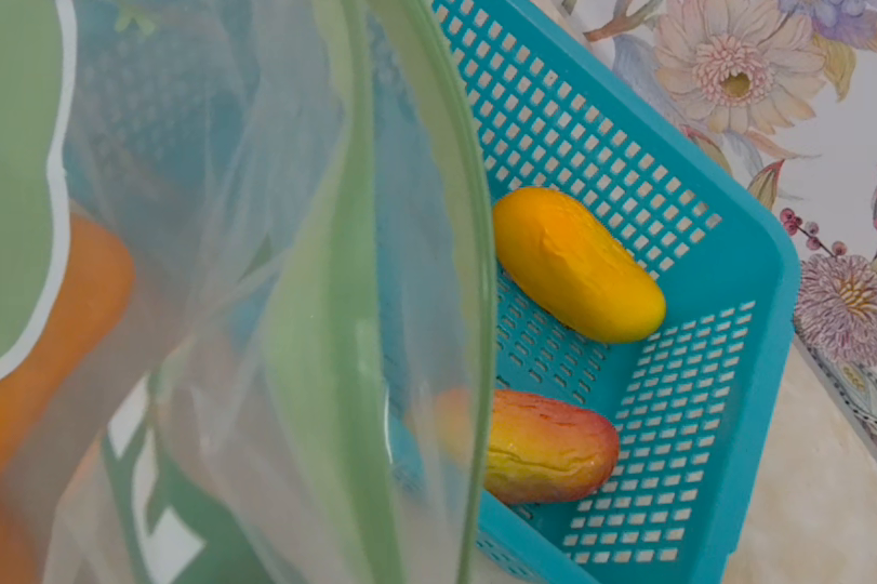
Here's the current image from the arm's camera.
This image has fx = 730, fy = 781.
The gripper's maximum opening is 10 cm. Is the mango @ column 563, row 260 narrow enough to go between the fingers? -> yes
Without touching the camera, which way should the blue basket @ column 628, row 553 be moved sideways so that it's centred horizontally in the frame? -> left
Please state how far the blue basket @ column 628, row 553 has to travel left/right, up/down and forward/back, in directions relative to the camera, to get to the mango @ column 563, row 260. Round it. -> left: 2 cm / up: 14 cm / forward: 8 cm
